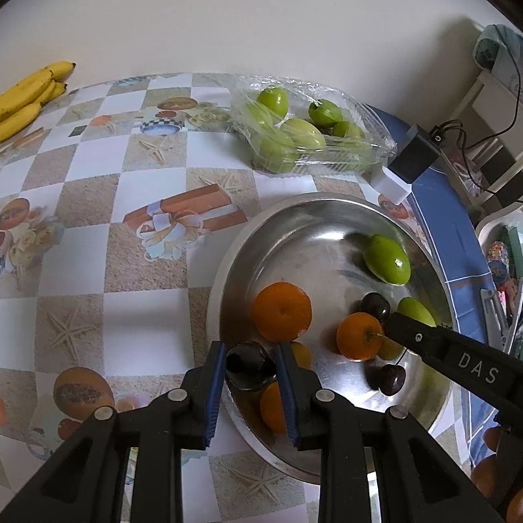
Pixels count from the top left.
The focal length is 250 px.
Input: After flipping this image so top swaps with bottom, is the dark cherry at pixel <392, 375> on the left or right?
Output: Right.
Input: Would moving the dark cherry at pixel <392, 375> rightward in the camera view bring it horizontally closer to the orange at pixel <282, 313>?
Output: No.
